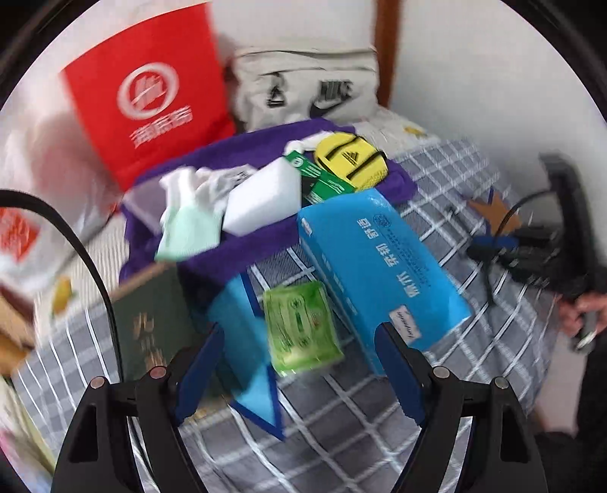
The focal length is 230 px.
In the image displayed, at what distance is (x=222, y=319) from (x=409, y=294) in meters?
0.163

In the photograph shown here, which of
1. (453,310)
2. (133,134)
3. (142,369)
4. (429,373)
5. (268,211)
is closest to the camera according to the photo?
(429,373)

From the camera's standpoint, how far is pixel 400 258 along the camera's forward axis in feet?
0.554

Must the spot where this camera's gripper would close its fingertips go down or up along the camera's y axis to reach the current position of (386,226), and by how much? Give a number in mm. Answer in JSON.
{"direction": "up", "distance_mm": 66}

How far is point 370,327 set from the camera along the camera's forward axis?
0.148 meters

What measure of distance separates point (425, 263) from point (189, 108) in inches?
14.40

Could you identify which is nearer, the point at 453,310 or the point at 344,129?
the point at 453,310

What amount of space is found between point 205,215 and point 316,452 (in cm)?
24.8

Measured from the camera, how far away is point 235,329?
202mm

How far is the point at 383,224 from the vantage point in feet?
0.615

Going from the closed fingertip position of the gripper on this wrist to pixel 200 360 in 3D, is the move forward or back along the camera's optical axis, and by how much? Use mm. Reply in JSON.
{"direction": "back", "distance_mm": 50}

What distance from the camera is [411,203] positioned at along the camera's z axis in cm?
28.2

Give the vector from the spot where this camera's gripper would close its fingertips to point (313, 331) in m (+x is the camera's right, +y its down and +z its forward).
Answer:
(0.012, 0.018, 0.045)

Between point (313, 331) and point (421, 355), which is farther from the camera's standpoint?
point (313, 331)

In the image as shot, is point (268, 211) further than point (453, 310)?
Yes

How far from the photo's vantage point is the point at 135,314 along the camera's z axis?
0.470 feet

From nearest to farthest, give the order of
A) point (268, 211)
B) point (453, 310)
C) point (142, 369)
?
point (142, 369), point (453, 310), point (268, 211)

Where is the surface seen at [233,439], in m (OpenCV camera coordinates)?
(-0.055, 0.145, 0.146)

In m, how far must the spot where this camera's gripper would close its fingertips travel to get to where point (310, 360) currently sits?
0.054

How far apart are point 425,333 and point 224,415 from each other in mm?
172

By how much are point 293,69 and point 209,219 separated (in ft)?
0.963

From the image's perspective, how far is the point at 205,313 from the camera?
20.8 centimetres

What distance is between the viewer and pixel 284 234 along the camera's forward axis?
8.91 inches

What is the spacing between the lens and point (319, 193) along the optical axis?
272mm

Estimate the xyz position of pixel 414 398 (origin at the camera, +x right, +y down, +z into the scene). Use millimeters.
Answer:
(40, 46, 63)

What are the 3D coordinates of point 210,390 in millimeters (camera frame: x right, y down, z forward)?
(-55, 79, 122)

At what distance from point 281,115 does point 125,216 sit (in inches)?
11.87
